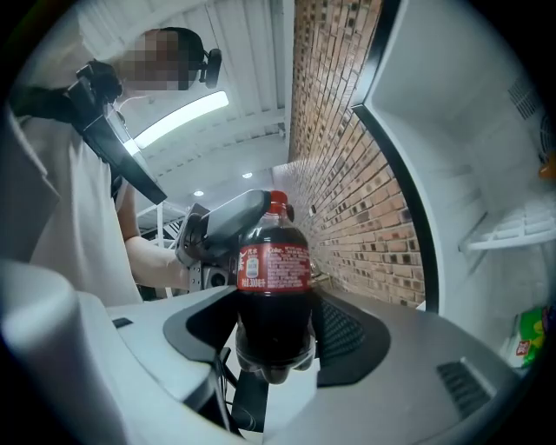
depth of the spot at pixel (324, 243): 1467 millimetres.
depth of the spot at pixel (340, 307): 68 millimetres.
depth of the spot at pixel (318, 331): 84 millimetres.
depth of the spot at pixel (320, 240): 1607 millimetres.
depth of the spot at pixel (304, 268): 102 millimetres.
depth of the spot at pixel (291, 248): 103 millimetres.
